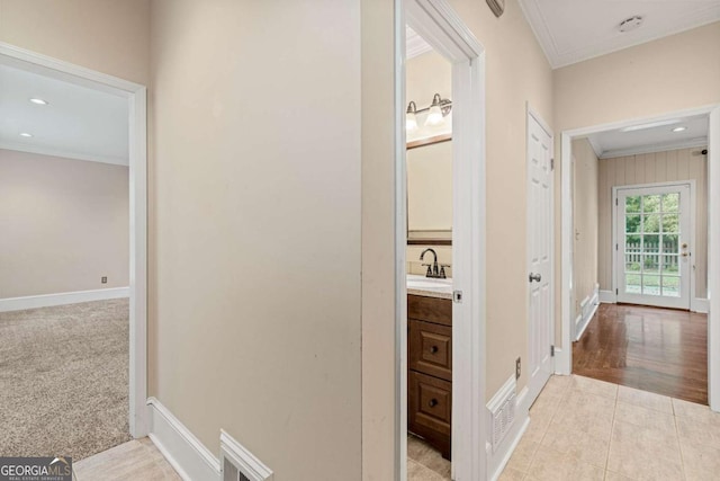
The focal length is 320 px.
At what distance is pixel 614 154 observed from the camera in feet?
18.7

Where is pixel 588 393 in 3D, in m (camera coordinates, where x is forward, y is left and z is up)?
(2.48, -1.79, -1.19)

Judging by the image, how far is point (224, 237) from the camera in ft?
4.40

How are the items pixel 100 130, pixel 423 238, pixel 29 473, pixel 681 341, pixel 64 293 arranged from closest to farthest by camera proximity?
pixel 29 473 → pixel 423 238 → pixel 681 341 → pixel 100 130 → pixel 64 293

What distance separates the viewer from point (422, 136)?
7.96ft

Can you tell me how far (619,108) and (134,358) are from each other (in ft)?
13.1

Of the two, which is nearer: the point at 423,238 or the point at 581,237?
the point at 423,238

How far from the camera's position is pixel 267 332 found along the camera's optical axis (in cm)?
113

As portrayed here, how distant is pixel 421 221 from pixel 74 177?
21.5 ft

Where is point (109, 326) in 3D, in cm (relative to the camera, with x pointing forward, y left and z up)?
(423, 333, -114)

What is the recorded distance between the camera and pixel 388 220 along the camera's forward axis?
0.90 meters

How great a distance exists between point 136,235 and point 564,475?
8.65ft

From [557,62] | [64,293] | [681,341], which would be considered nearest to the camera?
[557,62]

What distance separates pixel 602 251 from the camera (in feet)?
19.5

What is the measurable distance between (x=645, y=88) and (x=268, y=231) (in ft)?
10.5

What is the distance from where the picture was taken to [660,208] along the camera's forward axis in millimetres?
5402

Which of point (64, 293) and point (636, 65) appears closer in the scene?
point (636, 65)

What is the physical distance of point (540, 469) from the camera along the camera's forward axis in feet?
5.44

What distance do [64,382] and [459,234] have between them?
10.6 ft

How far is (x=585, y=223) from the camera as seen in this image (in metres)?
4.63

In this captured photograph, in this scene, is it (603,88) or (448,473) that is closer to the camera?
(448,473)

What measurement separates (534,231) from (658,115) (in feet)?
4.57

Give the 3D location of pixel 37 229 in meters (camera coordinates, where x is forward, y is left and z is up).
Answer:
(5.27, 5.35, 0.19)
